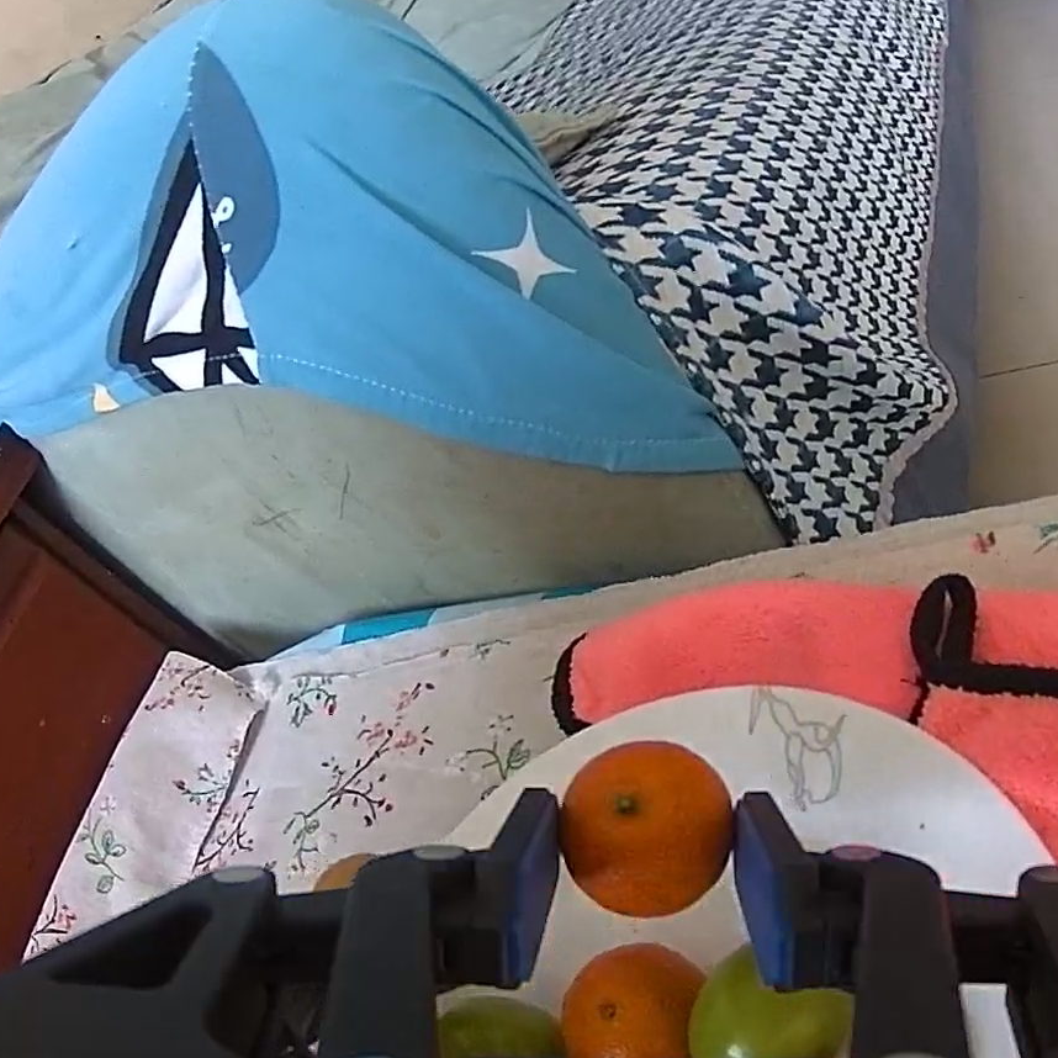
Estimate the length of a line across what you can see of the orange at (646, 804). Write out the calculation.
Real size ≈ 2.7 cm
Endpoints: (646, 741), (646, 916)
Apparent size = 916 - 741 = 175 px
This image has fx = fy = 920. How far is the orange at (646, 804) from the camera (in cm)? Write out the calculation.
Distance = focal length × real size / apparent size = 920 × 2.7 / 175 = 14.2 cm
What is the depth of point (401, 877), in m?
0.089
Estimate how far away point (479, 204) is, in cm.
24.6
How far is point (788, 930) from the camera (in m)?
0.096
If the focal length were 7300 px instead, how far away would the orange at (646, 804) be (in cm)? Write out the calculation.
Distance = focal length × real size / apparent size = 7300 × 2.7 / 175 = 112.6 cm
